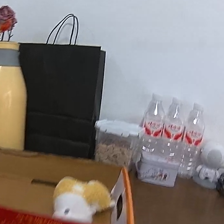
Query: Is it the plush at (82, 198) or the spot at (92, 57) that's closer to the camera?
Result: The plush at (82, 198).
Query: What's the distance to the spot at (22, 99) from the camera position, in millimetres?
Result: Approx. 566mm.
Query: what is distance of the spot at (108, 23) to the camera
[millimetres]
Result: Approx. 718mm.
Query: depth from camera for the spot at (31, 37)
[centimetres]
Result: Approx. 74.4cm.
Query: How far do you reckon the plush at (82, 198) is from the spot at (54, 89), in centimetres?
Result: Approx. 36.7cm.
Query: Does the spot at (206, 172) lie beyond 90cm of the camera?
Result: No.
